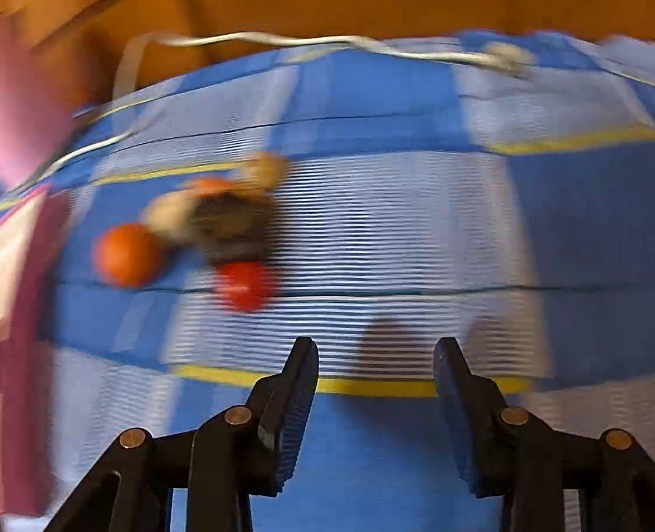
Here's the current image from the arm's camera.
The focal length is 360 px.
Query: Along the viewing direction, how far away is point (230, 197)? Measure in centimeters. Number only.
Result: 19
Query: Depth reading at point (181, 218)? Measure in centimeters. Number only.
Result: 20
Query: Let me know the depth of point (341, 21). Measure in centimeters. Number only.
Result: 36
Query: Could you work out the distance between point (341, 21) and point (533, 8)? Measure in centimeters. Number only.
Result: 23
